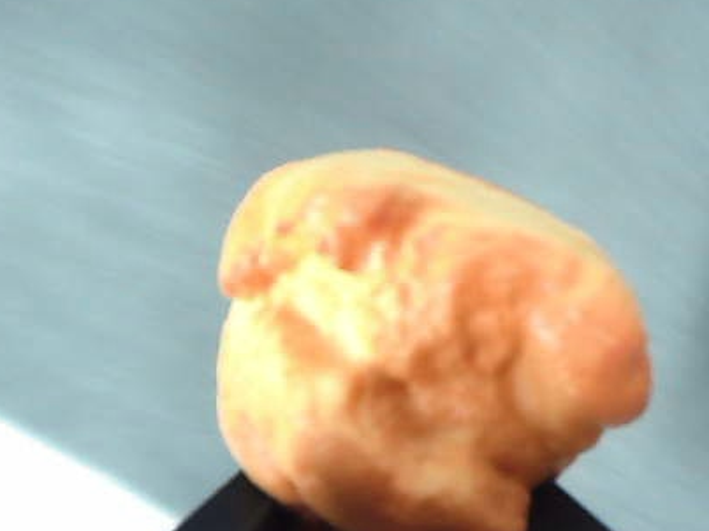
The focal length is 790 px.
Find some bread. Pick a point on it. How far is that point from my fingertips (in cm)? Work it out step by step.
Where the fingertips would meet: at (391, 456), depth: about 12.3 cm
Bread: at (424, 357), depth: about 8.0 cm
Ahead = object depth - fingertip depth = 8.0 - 12.3 = -4.3 cm
Right of the fingertips: about 0.3 cm
Down from the fingertips: about -2.0 cm
Straight-line distance = sqrt(ahead^2 + right^2 + down^2) = sqrt((-4.3)^2 + 0.3^2 + (-2.0)^2) = 4.8 cm
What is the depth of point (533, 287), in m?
0.083
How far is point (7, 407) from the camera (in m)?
0.377
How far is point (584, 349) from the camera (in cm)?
8.0
